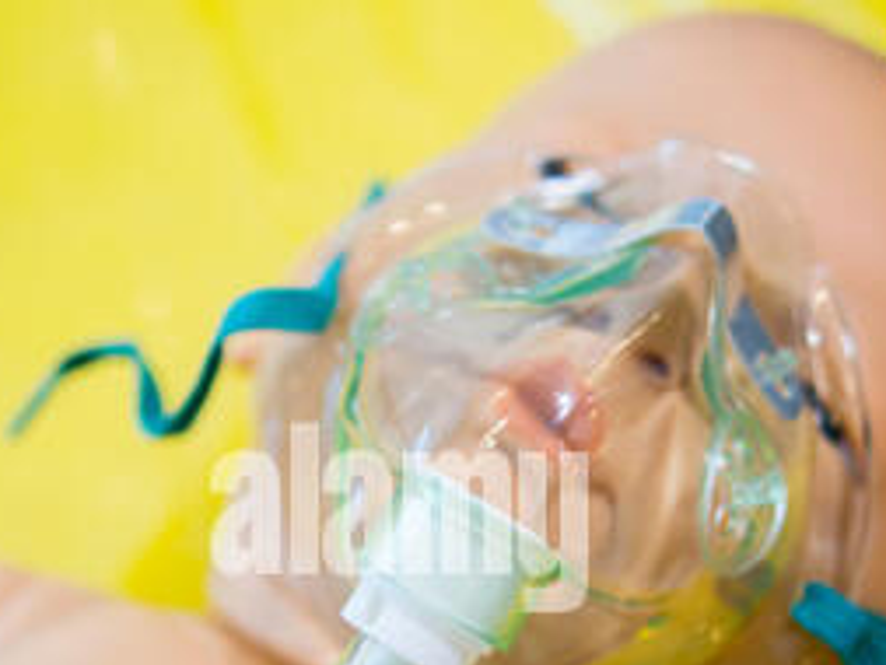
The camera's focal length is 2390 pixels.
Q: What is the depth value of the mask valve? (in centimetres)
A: 31.5
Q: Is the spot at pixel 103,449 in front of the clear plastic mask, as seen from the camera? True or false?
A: false
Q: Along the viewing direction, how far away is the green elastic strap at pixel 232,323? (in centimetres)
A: 36.6
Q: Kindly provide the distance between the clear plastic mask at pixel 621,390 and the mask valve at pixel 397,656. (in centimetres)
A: 6.3
